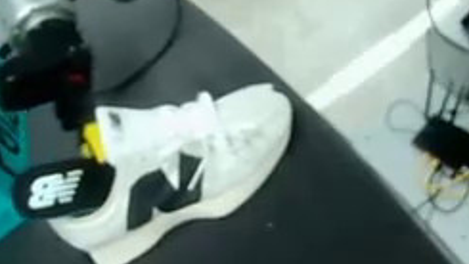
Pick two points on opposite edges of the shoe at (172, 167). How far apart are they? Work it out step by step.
Actual span ≈ 12.9 cm
Opposite edges: (143, 110), (198, 219)
Apparent span = √((198 - 143)² + (219 - 110)²) = 122 px
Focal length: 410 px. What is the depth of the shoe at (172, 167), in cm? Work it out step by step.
Distance from the camera = focal length · actual span / apparent span = 410 · 12.9 / 122 = 43.4 cm
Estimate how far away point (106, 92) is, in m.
0.669
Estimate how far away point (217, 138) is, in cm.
39.2
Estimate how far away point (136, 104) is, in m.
0.612
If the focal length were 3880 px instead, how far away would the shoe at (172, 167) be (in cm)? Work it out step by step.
Distance from the camera = focal length · actual span / apparent span = 3880 · 12.9 / 122 = 410.3 cm
